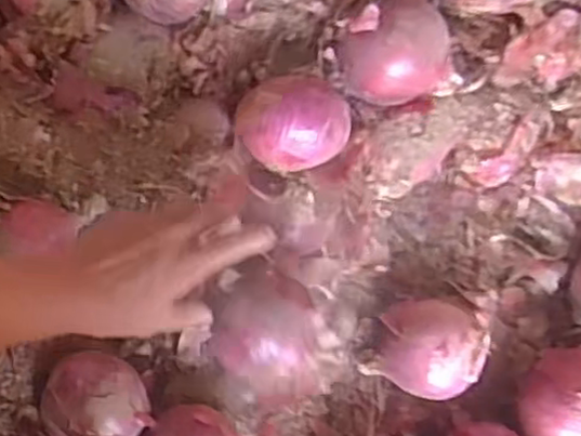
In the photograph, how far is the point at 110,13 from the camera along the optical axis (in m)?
0.640

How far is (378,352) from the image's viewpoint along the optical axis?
0.710 m

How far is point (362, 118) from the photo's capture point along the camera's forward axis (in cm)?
68.4

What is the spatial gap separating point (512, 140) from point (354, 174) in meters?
0.144

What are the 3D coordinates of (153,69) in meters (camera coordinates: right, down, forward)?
(-0.118, -0.124, 0.634)

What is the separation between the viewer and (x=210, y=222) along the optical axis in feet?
1.755

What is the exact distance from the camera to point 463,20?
738 millimetres

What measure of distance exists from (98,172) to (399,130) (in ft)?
0.847

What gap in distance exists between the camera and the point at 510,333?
80.1 cm

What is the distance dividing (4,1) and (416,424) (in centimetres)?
54.2

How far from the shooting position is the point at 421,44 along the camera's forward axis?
642 mm

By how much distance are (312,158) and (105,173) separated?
0.169 metres

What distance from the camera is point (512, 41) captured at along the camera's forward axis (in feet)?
2.408

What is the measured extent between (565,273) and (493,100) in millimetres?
192

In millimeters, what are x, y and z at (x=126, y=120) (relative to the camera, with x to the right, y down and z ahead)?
(-139, -83, 626)

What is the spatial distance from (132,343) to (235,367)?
90mm

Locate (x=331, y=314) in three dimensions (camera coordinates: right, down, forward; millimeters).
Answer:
(28, 81, 644)

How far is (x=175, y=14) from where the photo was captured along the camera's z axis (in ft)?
2.035
